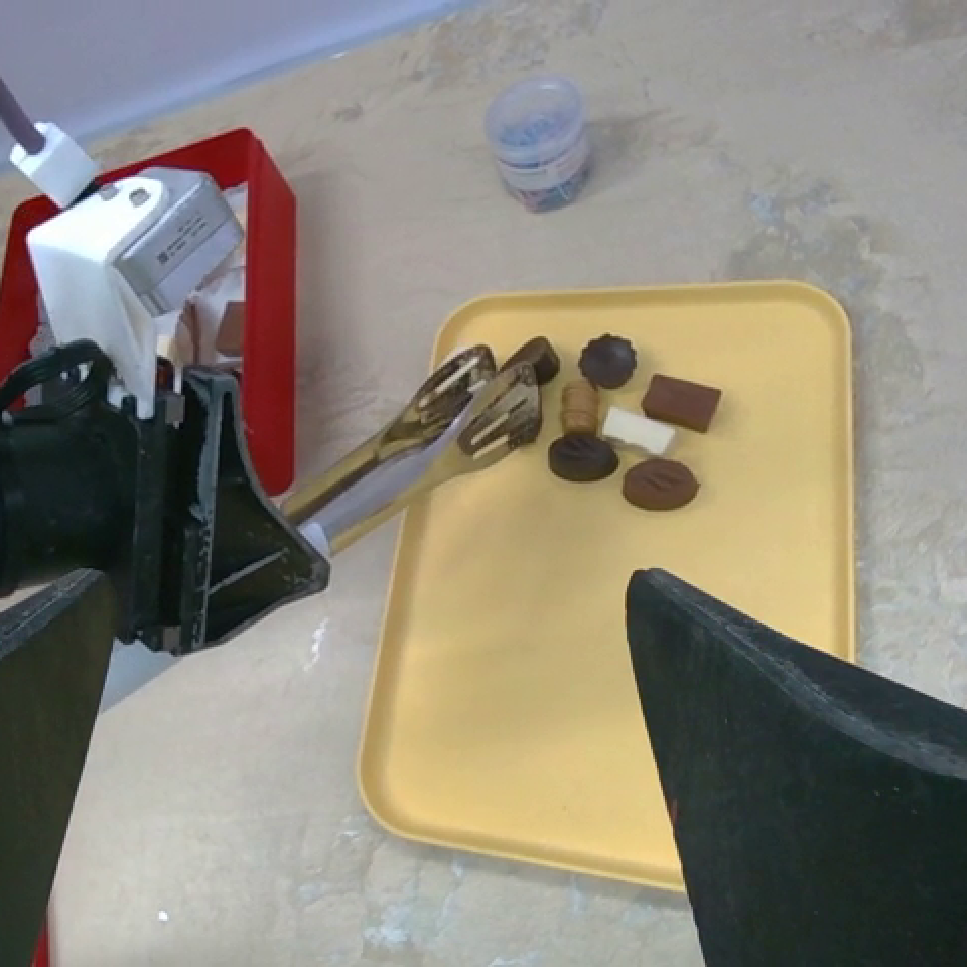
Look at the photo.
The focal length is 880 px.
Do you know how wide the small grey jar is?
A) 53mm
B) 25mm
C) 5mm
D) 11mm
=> A)
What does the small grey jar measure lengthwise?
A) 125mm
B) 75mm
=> B)
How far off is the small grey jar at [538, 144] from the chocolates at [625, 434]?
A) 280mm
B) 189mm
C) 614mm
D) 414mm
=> B)
